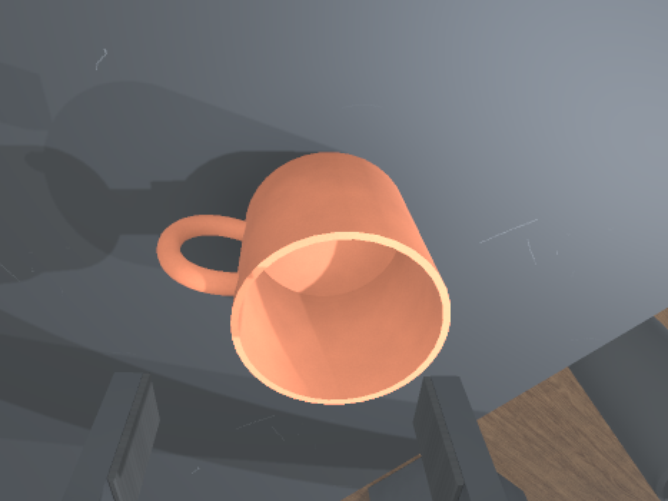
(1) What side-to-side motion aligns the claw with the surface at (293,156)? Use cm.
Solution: 0.3 right
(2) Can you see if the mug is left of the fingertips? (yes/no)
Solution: no
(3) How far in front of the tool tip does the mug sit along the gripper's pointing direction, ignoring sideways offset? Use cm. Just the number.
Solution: 13.1
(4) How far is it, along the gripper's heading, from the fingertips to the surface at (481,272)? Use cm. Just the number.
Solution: 13.6
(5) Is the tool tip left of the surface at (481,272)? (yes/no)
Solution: yes
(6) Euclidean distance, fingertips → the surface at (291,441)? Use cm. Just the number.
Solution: 23.6
